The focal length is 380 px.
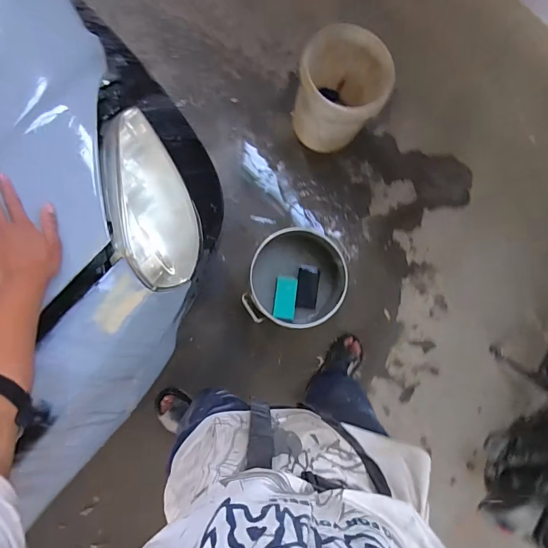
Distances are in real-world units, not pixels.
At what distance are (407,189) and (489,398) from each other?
895 millimetres

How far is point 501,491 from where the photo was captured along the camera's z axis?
1.256 m

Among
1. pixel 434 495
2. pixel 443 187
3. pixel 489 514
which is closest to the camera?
pixel 489 514

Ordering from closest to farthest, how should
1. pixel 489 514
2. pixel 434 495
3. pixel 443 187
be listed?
pixel 489 514
pixel 434 495
pixel 443 187

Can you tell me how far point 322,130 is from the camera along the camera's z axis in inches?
53.68

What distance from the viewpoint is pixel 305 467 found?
0.459 meters

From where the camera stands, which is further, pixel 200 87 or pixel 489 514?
pixel 200 87

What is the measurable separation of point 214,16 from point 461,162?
47.14 inches

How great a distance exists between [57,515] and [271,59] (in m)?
1.858

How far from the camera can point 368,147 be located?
1.643m

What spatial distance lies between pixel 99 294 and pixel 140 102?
50.9 cm

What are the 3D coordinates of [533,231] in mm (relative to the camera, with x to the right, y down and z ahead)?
(1177, -193, 1725)

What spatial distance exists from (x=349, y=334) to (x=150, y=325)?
91.7cm

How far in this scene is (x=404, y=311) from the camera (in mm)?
1528

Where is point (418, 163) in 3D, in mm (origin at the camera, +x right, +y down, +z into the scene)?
(614, -470, 1613)

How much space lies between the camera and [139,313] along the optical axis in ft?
2.330

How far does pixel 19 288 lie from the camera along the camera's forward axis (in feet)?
1.576

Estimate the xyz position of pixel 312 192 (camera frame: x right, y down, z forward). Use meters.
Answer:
(0.163, -0.341, 1.600)

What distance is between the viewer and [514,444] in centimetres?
125.1

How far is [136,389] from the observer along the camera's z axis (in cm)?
81.5

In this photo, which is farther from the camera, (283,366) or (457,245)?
(457,245)

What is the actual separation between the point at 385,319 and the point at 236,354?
610 millimetres

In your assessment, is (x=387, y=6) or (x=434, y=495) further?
(x=387, y=6)
